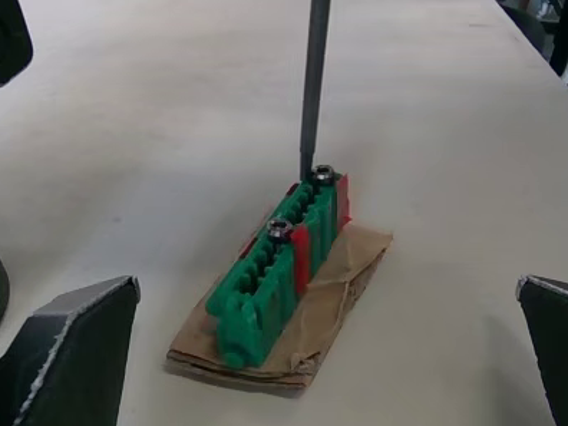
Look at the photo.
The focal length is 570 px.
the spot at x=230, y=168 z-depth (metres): 0.156
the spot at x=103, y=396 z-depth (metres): 0.081
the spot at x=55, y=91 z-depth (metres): 0.191
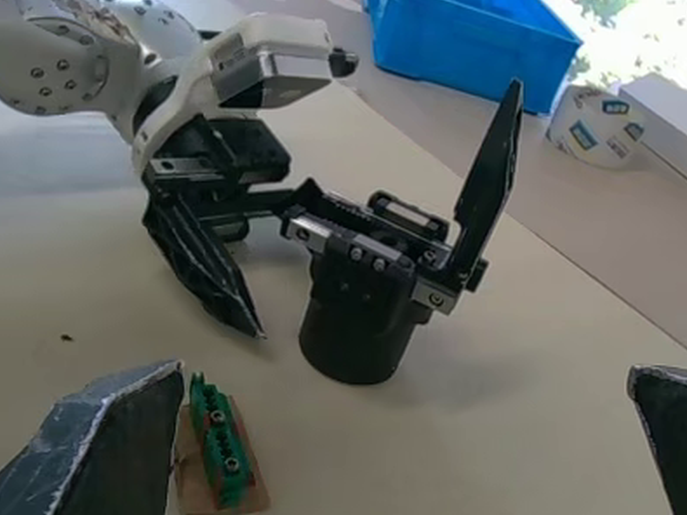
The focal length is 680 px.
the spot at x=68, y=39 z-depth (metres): 0.316
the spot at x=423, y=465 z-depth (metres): 0.263
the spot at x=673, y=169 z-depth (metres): 0.682
